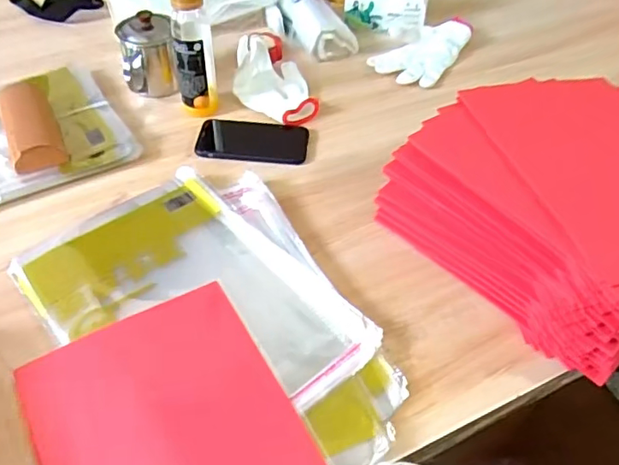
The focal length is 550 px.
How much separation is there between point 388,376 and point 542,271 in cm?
17.7

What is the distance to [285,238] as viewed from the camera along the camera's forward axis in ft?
2.023

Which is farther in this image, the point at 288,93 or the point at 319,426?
the point at 288,93

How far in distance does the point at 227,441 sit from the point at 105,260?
0.808 ft

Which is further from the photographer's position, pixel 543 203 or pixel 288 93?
pixel 288 93

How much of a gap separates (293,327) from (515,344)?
0.226 m

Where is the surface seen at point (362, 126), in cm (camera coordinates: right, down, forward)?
(7.6, -15.0, 77.9)

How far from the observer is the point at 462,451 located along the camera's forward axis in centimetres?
118.3

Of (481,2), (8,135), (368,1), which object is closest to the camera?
(8,135)

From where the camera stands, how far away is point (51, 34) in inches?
36.60

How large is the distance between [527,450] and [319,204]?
800 millimetres

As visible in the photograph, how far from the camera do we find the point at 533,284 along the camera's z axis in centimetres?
53.6

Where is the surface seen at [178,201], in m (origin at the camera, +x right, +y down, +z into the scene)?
(-0.158, -0.037, 0.660)

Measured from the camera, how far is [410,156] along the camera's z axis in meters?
0.617

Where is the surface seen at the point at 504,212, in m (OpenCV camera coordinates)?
(0.193, -0.020, 0.545)

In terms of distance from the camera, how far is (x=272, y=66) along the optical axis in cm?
86.5

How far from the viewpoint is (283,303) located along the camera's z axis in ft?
1.857

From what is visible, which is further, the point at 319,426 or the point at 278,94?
the point at 278,94

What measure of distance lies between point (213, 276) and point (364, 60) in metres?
0.481

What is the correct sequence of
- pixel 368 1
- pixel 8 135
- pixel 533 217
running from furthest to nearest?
pixel 368 1 > pixel 8 135 > pixel 533 217

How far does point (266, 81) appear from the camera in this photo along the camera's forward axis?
81.4 cm

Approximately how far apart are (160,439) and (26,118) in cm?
45.2

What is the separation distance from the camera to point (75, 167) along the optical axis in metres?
0.697
